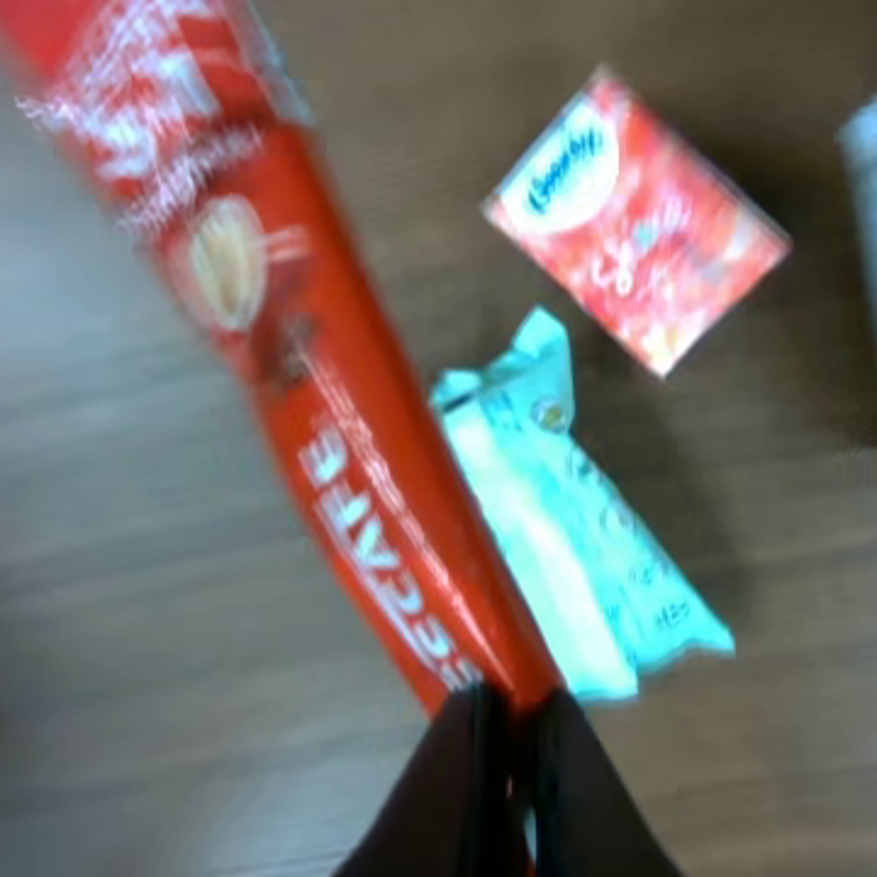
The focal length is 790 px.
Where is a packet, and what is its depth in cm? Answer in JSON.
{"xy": [622, 617], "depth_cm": 25.2}
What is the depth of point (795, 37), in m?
0.258
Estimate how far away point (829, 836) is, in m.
0.286
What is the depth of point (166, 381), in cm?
29.4
